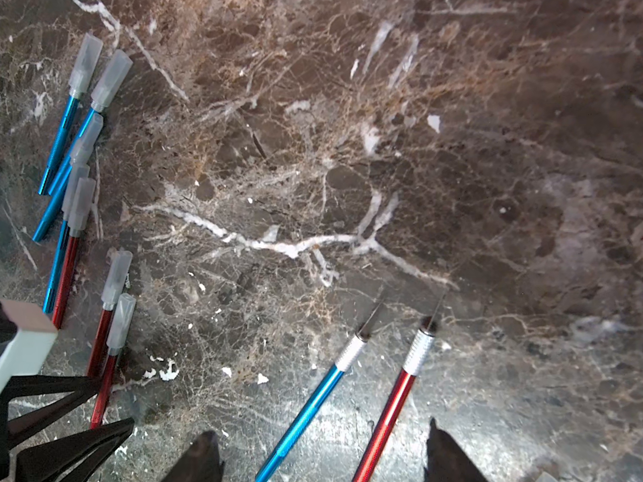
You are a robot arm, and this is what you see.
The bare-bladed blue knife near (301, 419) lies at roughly 18cm from the camera.
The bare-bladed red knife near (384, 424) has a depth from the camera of 16cm.
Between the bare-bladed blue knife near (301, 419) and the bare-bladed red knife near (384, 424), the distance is 5cm.
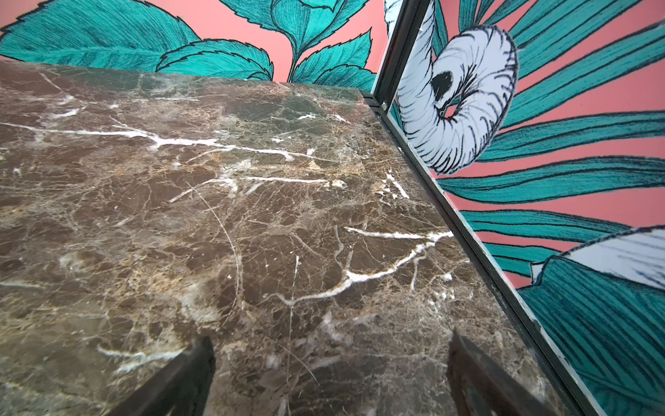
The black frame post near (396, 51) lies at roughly 41cm from the camera.
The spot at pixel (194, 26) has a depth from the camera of 33cm.
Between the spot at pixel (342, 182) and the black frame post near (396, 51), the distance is 30cm.
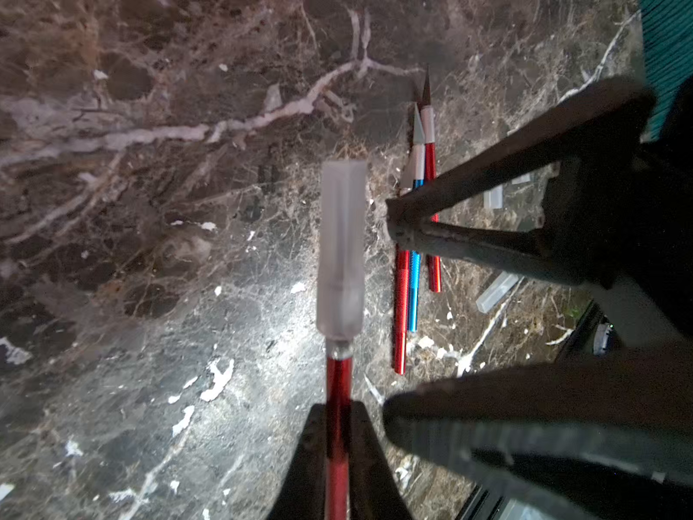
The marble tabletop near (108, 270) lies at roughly 12cm from the camera.
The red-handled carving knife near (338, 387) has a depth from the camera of 8cm.
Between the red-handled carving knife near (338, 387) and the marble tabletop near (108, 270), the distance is 10cm.
